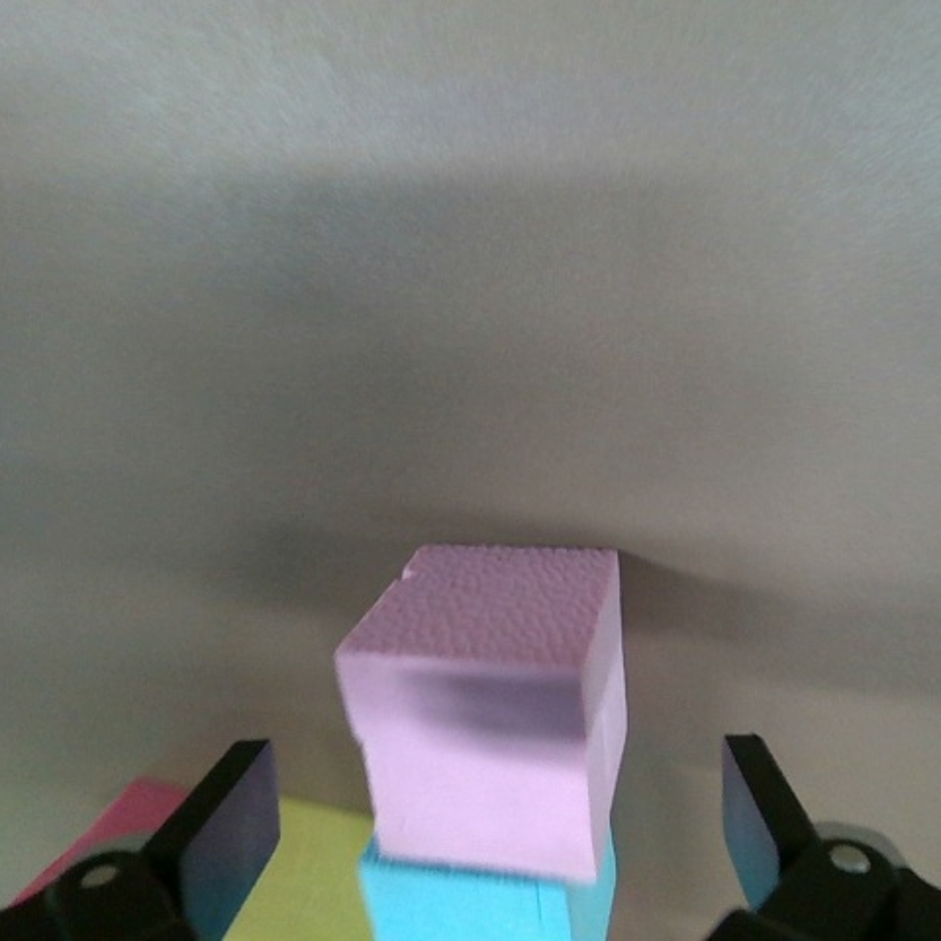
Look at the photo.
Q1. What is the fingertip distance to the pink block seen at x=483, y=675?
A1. 1.6 cm

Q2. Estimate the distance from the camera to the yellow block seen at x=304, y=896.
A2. 24.5 cm

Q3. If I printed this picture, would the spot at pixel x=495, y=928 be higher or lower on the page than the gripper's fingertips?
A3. Lower

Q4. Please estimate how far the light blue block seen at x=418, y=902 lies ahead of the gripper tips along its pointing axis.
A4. 3.0 cm

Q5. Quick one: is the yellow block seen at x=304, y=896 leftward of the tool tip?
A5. Yes

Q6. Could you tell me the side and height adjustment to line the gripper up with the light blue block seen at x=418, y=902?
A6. 2.4 cm left / 5.8 cm down

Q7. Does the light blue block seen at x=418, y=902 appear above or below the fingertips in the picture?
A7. Below

